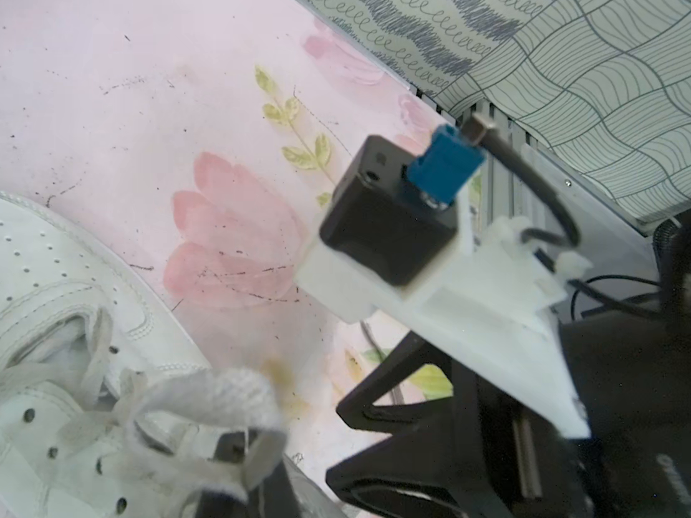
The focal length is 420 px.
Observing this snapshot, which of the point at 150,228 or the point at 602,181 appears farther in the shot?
the point at 602,181

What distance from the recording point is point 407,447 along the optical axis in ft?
0.550

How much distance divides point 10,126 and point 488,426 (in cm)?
26.2

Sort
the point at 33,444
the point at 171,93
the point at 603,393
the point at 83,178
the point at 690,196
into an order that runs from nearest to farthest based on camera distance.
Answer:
the point at 33,444
the point at 603,393
the point at 83,178
the point at 171,93
the point at 690,196

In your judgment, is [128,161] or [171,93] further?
[171,93]

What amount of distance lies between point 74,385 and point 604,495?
165mm

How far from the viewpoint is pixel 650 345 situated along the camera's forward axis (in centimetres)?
15.0

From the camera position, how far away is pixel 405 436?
17.2 centimetres

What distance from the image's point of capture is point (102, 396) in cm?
13.5

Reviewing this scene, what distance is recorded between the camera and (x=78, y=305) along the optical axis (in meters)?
0.138

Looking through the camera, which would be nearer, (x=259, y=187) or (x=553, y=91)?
(x=259, y=187)

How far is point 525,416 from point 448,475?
29mm

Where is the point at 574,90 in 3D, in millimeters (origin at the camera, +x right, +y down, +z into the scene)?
(243, -177, 522)

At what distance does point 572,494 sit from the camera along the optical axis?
0.439 ft

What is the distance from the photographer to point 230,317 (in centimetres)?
24.9

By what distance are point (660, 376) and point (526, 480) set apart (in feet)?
0.150

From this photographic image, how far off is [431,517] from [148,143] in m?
0.236

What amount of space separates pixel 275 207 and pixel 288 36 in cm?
17.1

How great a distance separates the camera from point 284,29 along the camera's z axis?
0.365 meters

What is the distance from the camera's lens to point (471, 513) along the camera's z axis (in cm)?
15.1

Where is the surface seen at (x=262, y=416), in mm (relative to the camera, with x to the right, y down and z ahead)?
(-17, 29, 86)

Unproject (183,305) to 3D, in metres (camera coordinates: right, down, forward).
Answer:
(-0.094, 0.025, 0.232)

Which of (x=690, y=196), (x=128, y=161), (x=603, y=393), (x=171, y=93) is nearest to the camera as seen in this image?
(x=603, y=393)
